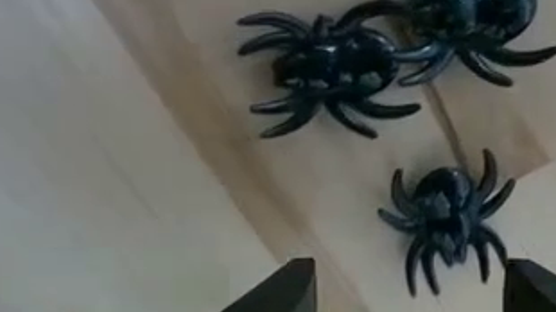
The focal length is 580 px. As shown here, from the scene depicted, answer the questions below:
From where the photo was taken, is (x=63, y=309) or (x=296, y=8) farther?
(x=63, y=309)

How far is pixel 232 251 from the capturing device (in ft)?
0.405

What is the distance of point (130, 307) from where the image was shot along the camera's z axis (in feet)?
0.423

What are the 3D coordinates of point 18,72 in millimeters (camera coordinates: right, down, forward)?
(-45, -15, 114)

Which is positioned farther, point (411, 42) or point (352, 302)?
point (352, 302)

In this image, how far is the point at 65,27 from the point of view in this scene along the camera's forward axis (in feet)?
0.362

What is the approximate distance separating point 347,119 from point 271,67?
0.66 inches

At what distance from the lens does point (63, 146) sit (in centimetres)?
11.8

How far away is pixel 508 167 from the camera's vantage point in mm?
115

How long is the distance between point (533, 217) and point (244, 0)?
0.073 meters

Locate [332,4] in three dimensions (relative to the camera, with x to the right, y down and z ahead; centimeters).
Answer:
(1.0, -2.7, 10.6)

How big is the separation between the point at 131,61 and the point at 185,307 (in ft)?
0.172

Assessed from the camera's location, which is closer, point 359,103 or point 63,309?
point 359,103

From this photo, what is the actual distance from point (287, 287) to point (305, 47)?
43 millimetres

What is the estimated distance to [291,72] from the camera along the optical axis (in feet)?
0.359

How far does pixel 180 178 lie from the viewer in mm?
119

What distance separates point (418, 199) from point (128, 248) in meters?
0.060

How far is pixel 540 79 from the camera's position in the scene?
10.9cm

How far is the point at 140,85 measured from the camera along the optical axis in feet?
0.371

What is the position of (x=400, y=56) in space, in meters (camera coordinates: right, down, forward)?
(0.022, -0.018, 0.105)
